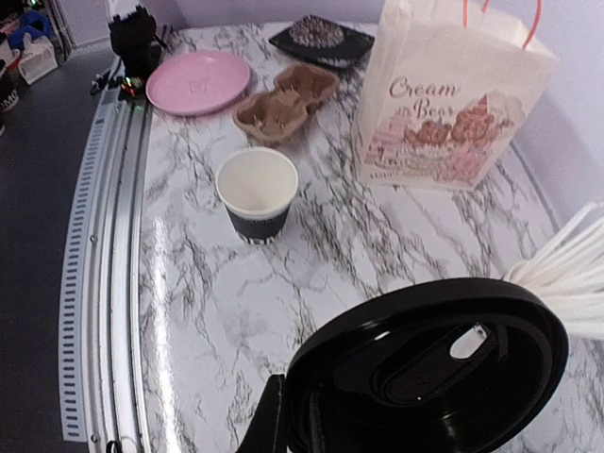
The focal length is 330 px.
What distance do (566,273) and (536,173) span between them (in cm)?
38.1

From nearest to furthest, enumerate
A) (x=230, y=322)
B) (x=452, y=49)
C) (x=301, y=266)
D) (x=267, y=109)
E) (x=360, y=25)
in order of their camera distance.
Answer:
1. (x=452, y=49)
2. (x=230, y=322)
3. (x=301, y=266)
4. (x=267, y=109)
5. (x=360, y=25)

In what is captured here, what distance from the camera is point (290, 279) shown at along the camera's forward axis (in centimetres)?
40.5

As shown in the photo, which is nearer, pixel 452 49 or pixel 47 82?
pixel 452 49

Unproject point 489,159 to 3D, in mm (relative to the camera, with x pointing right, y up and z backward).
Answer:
(294, 97, -425)

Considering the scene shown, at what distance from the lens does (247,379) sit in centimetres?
34.2

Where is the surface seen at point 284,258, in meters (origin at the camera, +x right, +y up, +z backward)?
(-0.012, -0.044, -0.418)

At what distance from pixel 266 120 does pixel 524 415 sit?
0.527 metres

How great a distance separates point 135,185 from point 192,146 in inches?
4.34

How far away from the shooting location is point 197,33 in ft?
2.244

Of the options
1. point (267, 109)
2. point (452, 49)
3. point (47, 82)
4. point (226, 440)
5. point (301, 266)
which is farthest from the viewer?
point (47, 82)

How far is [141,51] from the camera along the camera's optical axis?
0.527 m

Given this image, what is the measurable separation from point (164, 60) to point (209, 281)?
0.518 meters

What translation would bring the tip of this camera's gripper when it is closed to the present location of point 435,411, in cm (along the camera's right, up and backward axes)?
(5.2, -1.9, -0.8)

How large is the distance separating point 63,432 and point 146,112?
21.14 inches

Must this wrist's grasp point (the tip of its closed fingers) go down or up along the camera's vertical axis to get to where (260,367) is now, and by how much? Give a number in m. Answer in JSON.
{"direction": "down", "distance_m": 0.114}

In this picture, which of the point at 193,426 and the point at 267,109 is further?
the point at 267,109

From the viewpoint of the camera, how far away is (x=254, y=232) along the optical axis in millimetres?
378

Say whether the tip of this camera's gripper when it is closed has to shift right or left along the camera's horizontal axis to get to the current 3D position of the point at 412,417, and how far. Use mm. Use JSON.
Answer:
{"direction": "right", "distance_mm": 44}

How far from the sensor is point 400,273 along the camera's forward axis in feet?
1.375

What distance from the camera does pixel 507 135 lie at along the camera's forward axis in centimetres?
37.7

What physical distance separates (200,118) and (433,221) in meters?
0.421

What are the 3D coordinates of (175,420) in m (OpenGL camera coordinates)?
(-0.137, -0.225, -0.310)

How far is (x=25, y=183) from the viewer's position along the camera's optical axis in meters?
0.449

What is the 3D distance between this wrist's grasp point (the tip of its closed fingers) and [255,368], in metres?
0.284

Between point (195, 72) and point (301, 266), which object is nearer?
point (301, 266)

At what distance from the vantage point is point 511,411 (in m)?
0.083
